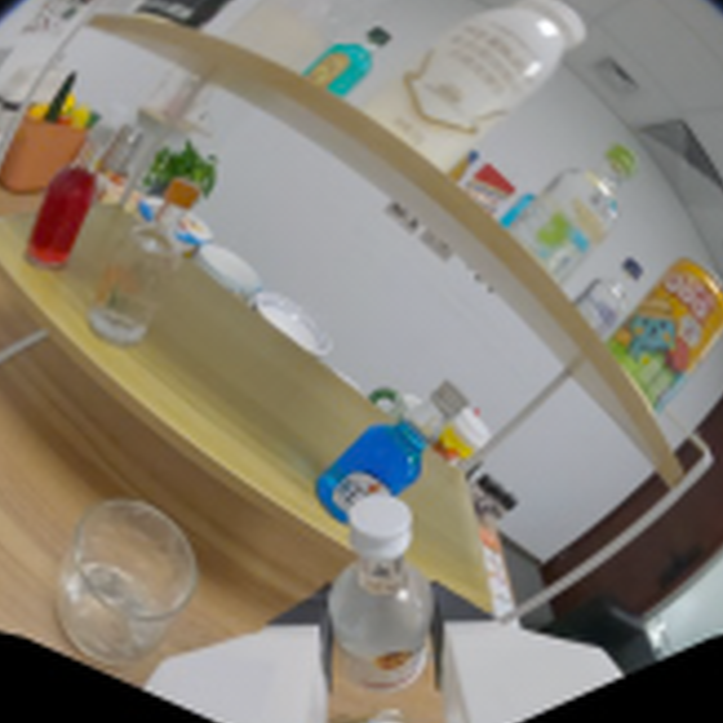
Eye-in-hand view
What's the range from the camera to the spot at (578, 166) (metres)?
1.65 m
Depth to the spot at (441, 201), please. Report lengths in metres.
0.14 m
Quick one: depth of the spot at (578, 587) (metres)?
2.13 m
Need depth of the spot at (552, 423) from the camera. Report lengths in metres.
2.17 m
